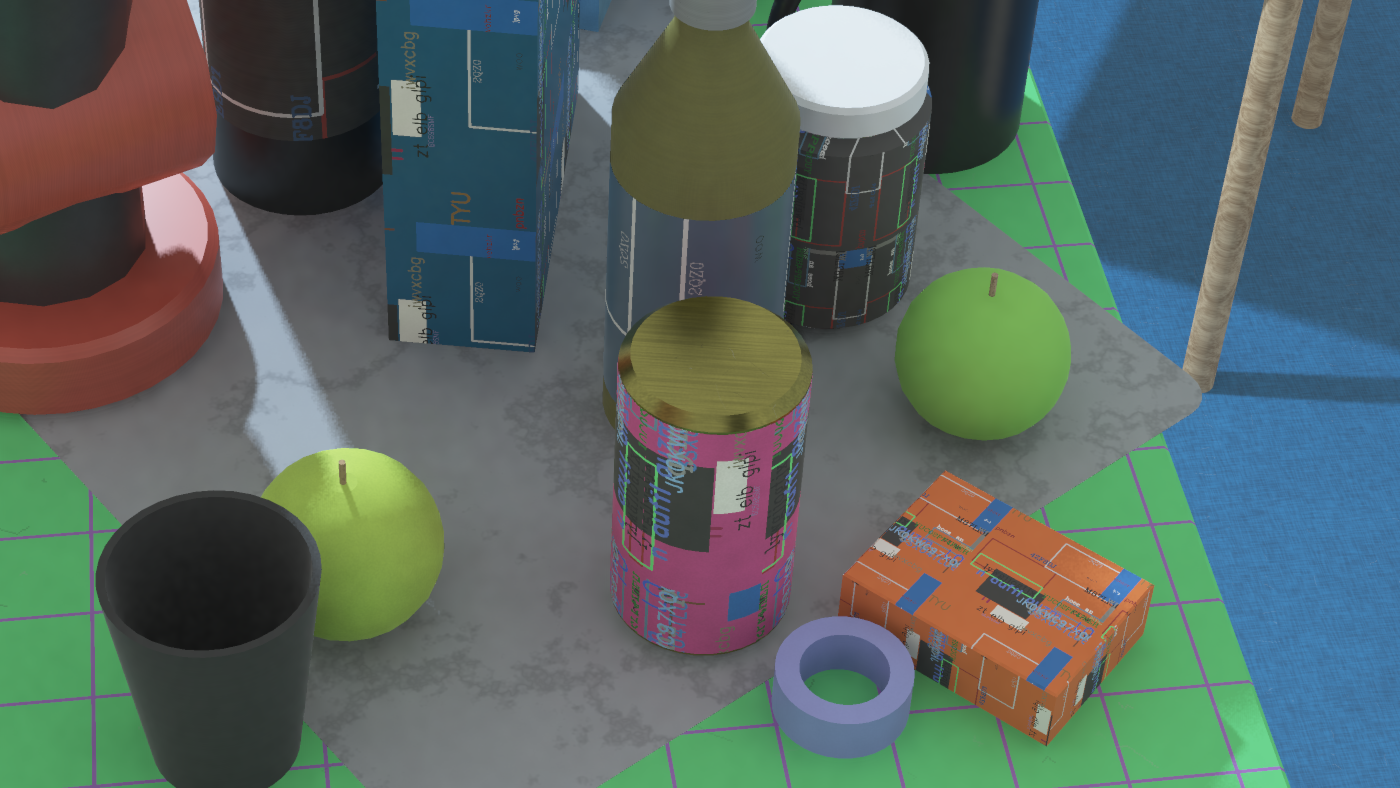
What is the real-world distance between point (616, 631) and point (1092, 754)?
0.176 m

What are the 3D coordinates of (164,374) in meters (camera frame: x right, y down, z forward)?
(-0.207, -0.008, 1.160)

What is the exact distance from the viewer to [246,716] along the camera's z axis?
38.87 inches

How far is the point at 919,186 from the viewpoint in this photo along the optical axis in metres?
1.173

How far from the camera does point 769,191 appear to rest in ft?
3.490

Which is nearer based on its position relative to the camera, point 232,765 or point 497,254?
point 232,765

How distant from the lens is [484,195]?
1.129m

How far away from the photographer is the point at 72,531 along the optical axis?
1109 mm

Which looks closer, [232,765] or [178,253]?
[232,765]

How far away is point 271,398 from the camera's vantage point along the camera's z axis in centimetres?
116.2

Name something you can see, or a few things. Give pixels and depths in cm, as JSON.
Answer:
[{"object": "cup", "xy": [214, 601], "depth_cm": 103.2}]

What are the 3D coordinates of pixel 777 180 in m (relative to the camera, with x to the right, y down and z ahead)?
(0.027, -0.076, 1.064)

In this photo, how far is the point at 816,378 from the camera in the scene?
118.3 centimetres

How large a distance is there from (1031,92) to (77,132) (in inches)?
17.33

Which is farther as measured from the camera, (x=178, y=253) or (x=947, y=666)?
(x=178, y=253)

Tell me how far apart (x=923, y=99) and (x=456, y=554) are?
247mm

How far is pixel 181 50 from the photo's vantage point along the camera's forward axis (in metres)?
1.090

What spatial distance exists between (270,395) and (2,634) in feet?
0.490
